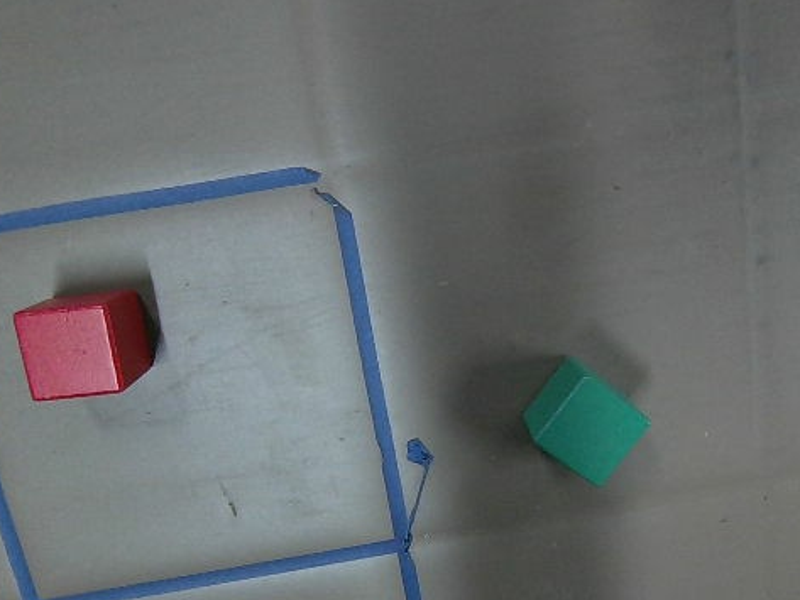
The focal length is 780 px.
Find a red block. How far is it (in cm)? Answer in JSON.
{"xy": [83, 343], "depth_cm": 41.0}
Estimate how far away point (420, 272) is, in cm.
46.2
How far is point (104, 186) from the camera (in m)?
0.436
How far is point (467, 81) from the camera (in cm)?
43.6
